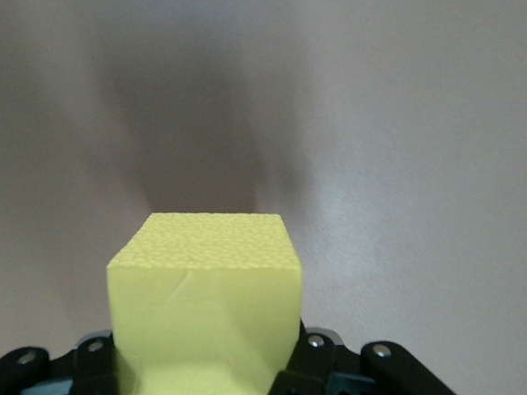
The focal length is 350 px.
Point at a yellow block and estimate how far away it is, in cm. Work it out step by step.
Location: (204, 285)
Opposite edges: (110, 304), (300, 304)
Size in the image = 300 - 110 = 190 px
True size ≈ 5.8 cm
Distance = focal length * true size / size in the image = 350 * 5.8 / 190 = 10.7 cm
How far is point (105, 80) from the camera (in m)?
0.220
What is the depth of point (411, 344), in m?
0.226
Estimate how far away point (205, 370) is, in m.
0.111
